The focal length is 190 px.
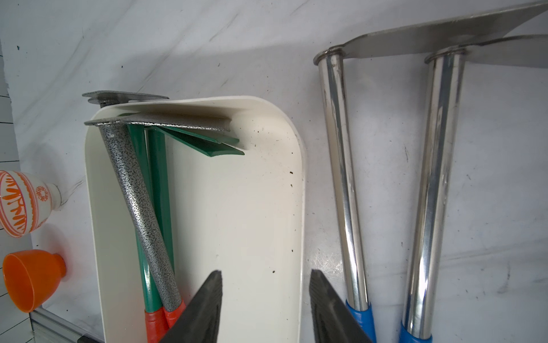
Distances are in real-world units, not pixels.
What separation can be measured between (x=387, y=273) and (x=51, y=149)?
58.9cm

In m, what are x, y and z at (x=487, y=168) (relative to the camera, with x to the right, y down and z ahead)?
(0.195, -0.002, 0.169)

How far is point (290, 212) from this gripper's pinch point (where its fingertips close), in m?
0.133

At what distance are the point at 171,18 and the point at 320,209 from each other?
30.0 cm

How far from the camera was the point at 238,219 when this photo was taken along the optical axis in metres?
0.248

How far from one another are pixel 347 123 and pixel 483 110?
0.368ft

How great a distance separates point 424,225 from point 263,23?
252 mm

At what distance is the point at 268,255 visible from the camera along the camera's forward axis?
0.789ft

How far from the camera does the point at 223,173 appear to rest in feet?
0.813

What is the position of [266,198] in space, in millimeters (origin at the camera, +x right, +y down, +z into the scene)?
(-1, 30, 233)

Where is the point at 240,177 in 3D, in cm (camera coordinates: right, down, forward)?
(-3.3, 0.7, 24.0)

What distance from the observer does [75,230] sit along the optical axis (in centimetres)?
37.5

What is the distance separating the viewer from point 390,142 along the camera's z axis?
0.190 m

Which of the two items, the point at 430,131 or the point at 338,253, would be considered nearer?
the point at 430,131

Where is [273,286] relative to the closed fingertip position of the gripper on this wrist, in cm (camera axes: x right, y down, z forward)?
(0.7, 8.5, 14.8)

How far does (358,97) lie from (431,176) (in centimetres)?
9.3

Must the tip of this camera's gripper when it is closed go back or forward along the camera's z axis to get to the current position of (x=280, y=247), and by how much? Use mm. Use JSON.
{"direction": "forward", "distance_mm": 139}

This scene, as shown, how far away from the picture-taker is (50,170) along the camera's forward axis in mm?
379

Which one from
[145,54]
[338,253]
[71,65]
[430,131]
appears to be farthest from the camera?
[71,65]

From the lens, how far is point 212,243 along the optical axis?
266 mm

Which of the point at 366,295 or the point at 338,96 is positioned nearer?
the point at 338,96

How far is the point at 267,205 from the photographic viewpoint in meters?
0.233

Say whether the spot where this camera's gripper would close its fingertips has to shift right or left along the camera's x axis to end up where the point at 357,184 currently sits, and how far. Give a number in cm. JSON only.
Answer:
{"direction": "right", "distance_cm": 9.5}

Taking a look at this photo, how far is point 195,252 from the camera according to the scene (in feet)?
0.910

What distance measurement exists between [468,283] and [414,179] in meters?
0.104

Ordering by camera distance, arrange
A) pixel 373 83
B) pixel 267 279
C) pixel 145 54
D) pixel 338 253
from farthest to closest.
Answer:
pixel 145 54 → pixel 267 279 → pixel 338 253 → pixel 373 83

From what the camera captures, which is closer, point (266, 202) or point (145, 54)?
point (266, 202)
